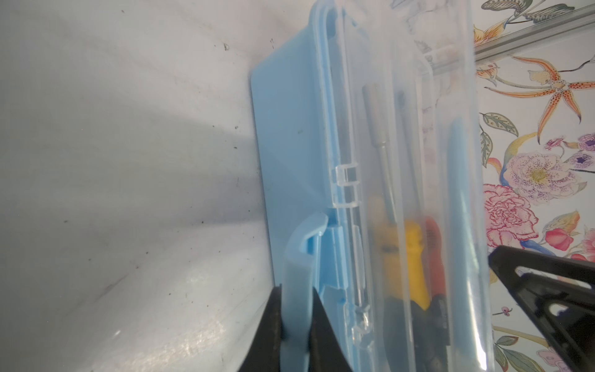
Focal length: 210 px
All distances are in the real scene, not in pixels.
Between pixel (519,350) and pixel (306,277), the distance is 771 millimetres.
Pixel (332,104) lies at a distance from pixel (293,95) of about 28 millimetres.
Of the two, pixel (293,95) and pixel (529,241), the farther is pixel (529,241).
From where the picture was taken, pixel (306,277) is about 74 millimetres away.
